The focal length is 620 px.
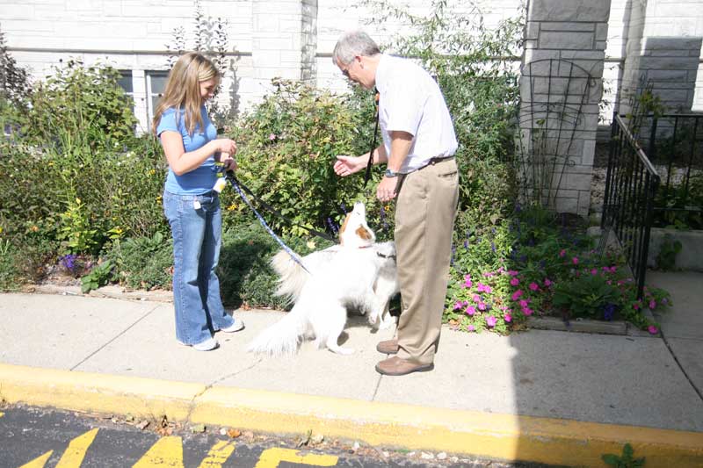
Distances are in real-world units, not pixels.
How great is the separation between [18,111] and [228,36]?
344 centimetres

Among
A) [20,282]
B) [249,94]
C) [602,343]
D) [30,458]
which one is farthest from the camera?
[249,94]

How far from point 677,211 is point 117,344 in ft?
17.0

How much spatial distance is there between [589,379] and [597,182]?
16.0 ft

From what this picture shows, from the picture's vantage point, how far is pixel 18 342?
4469mm

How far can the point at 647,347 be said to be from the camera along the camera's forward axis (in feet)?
14.1

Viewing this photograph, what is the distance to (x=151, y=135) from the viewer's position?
7.16m

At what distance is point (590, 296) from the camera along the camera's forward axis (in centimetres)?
459

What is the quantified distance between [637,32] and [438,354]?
25.5 ft

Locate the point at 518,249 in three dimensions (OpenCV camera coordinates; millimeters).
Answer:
(1426, 135, 5324)

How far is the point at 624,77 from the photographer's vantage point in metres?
10.1

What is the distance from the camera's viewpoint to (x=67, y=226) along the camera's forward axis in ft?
18.6

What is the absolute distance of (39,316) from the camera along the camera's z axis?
492 centimetres

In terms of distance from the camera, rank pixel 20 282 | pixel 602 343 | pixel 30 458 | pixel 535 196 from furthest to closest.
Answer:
pixel 535 196 → pixel 20 282 → pixel 602 343 → pixel 30 458

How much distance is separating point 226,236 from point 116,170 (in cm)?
134

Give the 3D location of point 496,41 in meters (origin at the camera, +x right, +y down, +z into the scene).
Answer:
(1.66, -2.21, 7.16)

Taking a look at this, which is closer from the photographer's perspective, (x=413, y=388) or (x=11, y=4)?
(x=413, y=388)

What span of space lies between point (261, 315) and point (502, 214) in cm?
256

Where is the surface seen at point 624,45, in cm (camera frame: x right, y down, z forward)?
(445, -308, 1020)

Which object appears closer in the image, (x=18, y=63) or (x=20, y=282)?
(x=20, y=282)

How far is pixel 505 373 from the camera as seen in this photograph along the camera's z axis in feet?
13.0

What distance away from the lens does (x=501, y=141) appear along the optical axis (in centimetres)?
656
